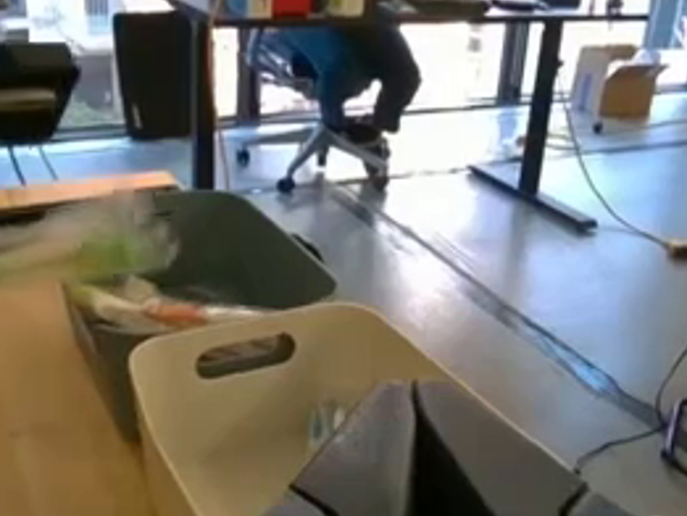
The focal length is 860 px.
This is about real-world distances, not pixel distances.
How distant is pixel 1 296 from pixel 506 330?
196.5 cm

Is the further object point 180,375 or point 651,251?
point 651,251

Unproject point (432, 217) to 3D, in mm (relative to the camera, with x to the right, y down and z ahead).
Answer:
(341, -155, 3236)

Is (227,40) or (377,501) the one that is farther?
(227,40)

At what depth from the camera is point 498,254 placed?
2948 mm

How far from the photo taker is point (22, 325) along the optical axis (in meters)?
0.59

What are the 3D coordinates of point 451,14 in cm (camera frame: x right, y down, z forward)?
(33.0, -74.2, 259.5)

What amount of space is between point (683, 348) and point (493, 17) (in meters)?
1.15

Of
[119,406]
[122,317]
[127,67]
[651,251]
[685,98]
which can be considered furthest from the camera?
[685,98]

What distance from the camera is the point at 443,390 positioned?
0.331 feet

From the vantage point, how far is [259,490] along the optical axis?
1.454 feet

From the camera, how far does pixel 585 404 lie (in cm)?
211.7

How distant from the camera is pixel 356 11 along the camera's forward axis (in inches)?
95.55

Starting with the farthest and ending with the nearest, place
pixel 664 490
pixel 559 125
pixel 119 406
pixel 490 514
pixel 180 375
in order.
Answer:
pixel 559 125
pixel 664 490
pixel 119 406
pixel 180 375
pixel 490 514

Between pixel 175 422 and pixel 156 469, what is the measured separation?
46 mm

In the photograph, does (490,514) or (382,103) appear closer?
(490,514)

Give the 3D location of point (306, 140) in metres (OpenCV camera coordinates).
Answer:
(-0.148, -0.475, 3.457)

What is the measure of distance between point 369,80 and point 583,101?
182.8cm

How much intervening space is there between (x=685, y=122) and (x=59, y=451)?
482.0cm

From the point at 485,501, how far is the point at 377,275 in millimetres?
2681

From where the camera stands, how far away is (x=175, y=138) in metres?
3.58

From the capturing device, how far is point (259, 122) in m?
3.76

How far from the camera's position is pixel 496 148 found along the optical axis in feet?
12.89
